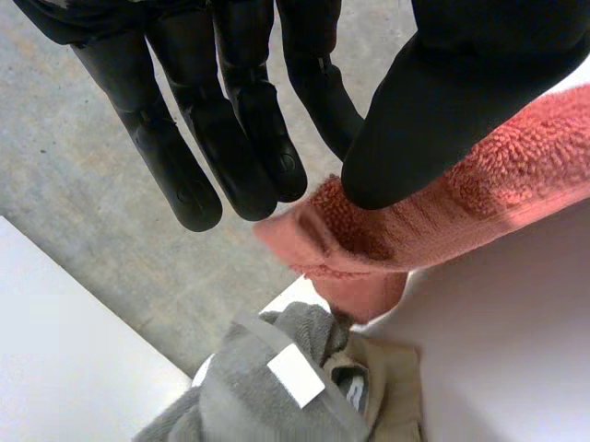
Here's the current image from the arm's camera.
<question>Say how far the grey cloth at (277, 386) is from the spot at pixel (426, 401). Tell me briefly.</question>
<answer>I'd say 0.131 metres.</answer>
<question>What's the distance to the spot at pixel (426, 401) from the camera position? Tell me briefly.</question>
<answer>Depth: 0.314 metres.</answer>
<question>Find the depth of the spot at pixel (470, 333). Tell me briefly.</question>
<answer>It's roughly 0.338 metres from the lens.</answer>
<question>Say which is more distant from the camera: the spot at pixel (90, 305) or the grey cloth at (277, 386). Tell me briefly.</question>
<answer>The spot at pixel (90, 305) is further.</answer>
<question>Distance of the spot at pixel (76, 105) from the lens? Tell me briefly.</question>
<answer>Around 0.591 metres.</answer>
